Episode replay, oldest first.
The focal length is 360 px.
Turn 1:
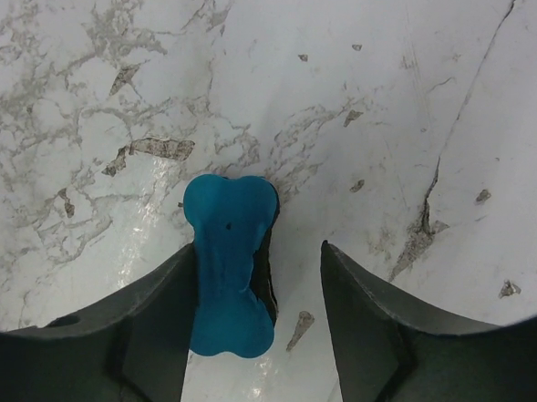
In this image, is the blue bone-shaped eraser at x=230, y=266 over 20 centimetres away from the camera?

Nope

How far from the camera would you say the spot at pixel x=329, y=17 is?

I'd say 15 centimetres.

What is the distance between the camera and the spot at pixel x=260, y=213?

About 14 centimetres from the camera.

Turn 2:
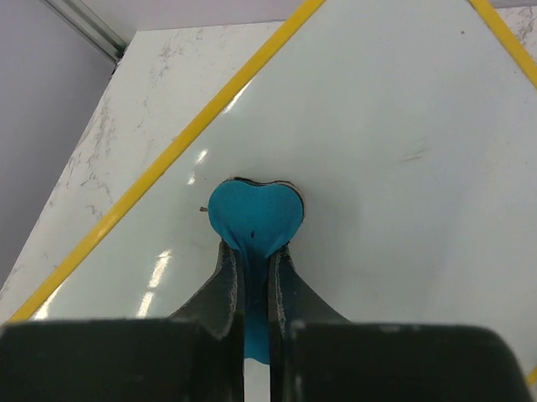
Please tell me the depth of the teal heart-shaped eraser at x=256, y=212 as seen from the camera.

Around 13 centimetres.

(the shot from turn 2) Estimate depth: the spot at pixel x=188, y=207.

Roughly 15 centimetres.

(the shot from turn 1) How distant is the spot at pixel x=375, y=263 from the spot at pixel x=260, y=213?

Somewhere around 6 centimetres.

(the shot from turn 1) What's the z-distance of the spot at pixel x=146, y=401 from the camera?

The depth is 8 centimetres.

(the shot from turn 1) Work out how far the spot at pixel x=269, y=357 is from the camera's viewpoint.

Roughly 16 centimetres.

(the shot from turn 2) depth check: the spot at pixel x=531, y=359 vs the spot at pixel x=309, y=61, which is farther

The farther one is the spot at pixel x=531, y=359.

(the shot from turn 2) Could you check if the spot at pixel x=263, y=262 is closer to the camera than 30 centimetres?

Yep

